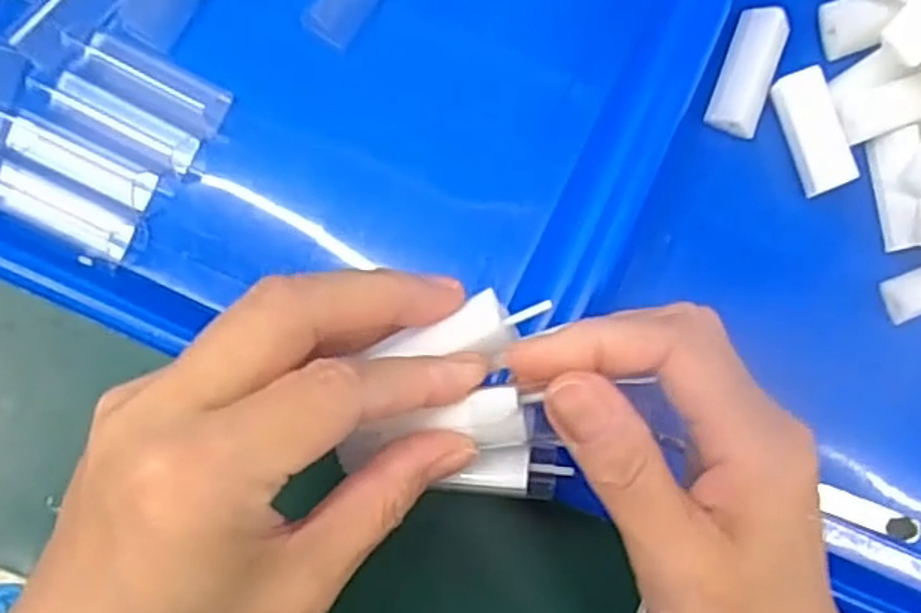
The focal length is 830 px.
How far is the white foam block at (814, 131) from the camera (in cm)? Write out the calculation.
Endpoints: (792, 73), (834, 190)
True span ~ 4.8 cm
Span in pixels = sqrt((834 - 792)**2 + (190 - 73)**2) = 124 px
Distance = focal length * true span / span in pixels = 830 * 4.8 / 124 = 32.1 cm
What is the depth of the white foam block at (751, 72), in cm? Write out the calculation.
Endpoints: (772, 6), (727, 135)
True span ~ 5.3 cm
Span in pixels = sqrt((772 - 727)**2 + (135 - 6)**2) = 137 px
Distance = focal length * true span / span in pixels = 830 * 5.3 / 137 = 32.1 cm
